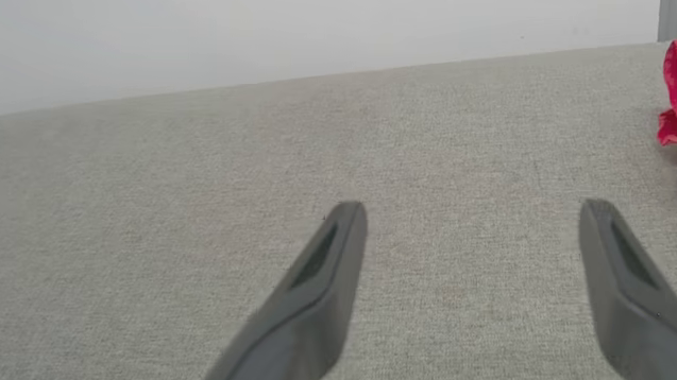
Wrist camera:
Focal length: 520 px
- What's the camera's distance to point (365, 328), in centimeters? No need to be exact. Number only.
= 25
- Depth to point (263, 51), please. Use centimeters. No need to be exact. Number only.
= 68
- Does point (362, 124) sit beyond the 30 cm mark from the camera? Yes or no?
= yes
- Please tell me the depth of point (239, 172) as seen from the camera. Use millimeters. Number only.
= 371
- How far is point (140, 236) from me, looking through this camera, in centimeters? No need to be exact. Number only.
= 34
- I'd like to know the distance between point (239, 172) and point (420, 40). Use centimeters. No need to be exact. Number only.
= 35
